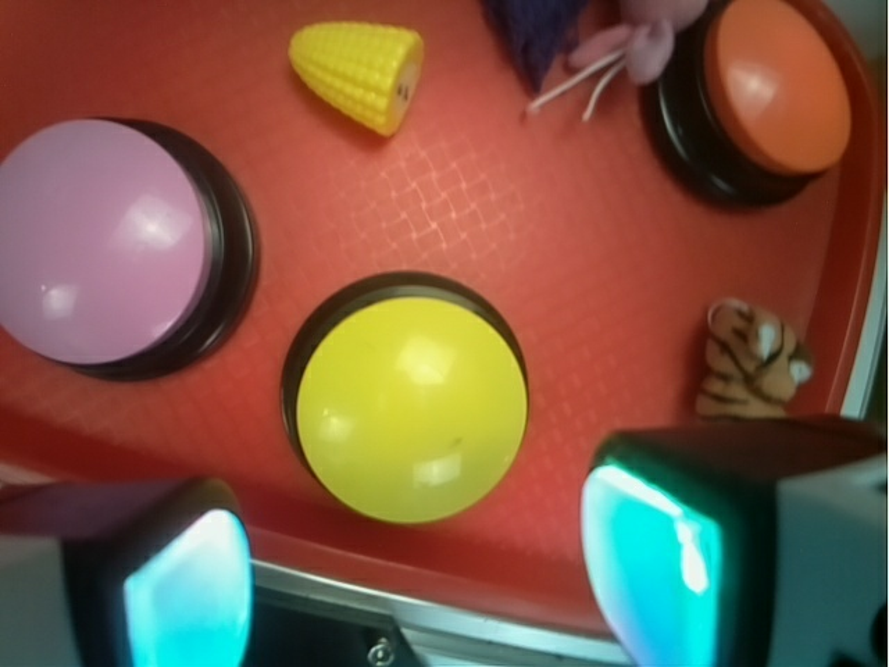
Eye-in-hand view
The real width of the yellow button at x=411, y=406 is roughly 6.9 centimetres.
